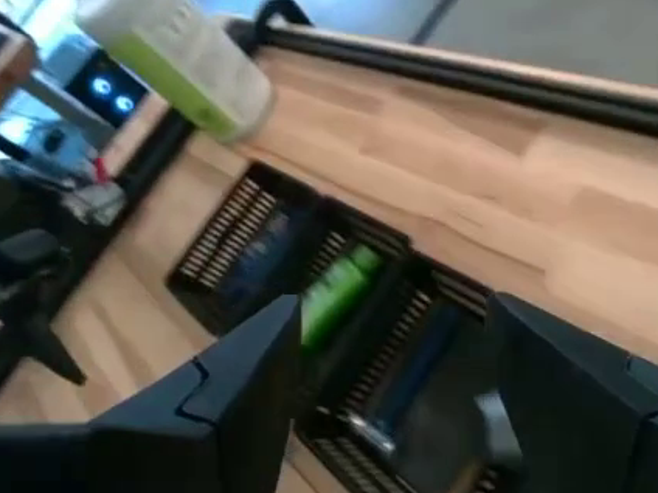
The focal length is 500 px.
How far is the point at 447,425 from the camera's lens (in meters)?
0.35

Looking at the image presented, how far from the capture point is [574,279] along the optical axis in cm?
34.9

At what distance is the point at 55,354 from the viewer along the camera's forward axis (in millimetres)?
352

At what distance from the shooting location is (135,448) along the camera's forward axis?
4.2cm

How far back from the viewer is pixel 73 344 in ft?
2.10

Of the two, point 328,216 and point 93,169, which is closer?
point 328,216

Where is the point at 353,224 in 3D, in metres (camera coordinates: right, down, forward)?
(0.022, -0.020, 0.441)

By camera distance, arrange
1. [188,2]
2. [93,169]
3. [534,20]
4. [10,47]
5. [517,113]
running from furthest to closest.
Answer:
[534,20], [10,47], [93,169], [188,2], [517,113]

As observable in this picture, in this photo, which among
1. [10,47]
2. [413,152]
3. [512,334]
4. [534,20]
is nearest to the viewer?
[512,334]

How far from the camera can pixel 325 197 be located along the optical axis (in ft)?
1.45

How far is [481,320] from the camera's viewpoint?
365 mm

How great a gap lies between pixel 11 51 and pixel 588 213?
5.231 ft

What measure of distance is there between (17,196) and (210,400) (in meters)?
0.64

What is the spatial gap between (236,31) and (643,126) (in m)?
0.56

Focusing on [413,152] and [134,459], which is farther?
[413,152]

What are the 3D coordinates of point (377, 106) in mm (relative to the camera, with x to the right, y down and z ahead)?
(53, -150, 538)

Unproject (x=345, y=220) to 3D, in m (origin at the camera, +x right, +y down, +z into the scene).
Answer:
(0.015, -0.023, 0.448)

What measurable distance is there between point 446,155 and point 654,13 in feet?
4.49

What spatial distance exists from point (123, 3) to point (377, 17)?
1.75 meters

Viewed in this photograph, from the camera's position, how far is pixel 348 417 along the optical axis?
384mm

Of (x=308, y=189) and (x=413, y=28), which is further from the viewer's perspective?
(x=413, y=28)

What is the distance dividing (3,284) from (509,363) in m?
0.36

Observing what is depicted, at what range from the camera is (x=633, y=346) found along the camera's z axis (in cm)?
31.1
